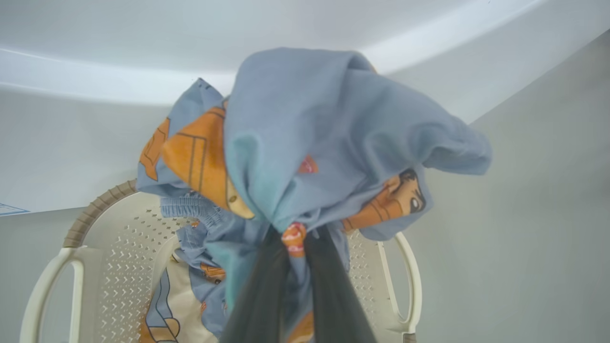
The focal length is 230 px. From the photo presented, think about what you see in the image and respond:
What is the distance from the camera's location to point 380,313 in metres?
0.245

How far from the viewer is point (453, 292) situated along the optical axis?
1.288 ft

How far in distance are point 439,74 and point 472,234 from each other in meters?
0.404

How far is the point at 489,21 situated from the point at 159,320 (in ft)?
1.328

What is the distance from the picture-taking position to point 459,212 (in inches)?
18.15

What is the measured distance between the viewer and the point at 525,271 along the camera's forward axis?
17.66 inches

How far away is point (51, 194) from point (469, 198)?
2.140 feet

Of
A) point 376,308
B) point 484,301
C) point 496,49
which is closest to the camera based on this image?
point 496,49

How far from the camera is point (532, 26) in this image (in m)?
0.150

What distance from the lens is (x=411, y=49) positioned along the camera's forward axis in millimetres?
164

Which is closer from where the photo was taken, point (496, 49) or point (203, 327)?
point (496, 49)

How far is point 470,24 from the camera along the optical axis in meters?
0.149

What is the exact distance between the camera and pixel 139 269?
251 millimetres

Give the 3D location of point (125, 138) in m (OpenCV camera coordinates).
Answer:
(-0.129, -0.019, 0.167)

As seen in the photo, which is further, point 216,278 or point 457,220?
point 457,220

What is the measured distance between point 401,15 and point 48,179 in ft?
1.018

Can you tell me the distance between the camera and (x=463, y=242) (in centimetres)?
43.7

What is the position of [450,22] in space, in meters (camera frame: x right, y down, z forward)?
(0.097, -0.094, 0.151)

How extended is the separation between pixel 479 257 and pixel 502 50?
41.4cm

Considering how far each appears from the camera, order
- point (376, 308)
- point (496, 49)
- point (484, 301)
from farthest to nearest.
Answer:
point (484, 301) → point (376, 308) → point (496, 49)

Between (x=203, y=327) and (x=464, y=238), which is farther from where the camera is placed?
(x=464, y=238)

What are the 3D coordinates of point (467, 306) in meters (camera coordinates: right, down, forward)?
(0.280, 0.243, 0.389)

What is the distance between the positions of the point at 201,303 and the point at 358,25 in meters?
0.311
